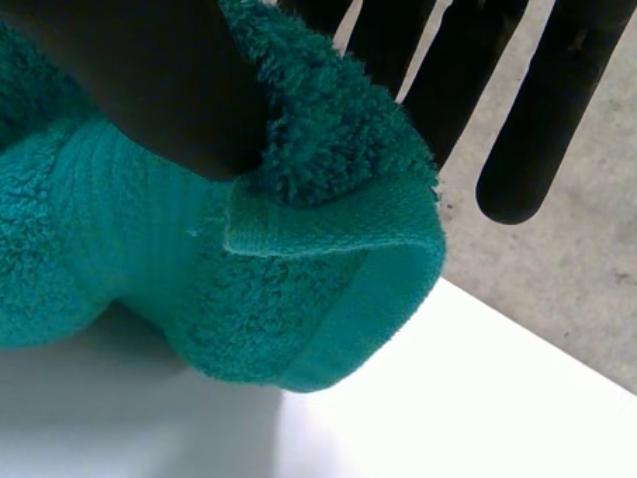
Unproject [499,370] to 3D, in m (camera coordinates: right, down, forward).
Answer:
(0.161, 0.116, 0.493)

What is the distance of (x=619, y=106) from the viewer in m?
0.537

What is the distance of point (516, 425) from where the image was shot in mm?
426

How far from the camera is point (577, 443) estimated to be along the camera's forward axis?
17.56 inches

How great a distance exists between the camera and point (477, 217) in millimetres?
610

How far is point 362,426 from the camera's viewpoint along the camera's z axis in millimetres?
336

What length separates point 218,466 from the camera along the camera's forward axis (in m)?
0.270

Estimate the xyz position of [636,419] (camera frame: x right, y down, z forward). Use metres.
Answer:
(0.312, 0.177, 0.540)

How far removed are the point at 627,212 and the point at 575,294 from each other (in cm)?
10.5

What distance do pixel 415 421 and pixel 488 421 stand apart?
0.257ft

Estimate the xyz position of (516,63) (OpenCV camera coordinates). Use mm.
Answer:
(206, -182, 558)

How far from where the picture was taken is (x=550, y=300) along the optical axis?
0.614m

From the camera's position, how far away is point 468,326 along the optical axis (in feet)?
1.766

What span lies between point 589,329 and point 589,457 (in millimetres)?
206

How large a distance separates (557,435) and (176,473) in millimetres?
318

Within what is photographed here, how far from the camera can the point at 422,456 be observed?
343 millimetres
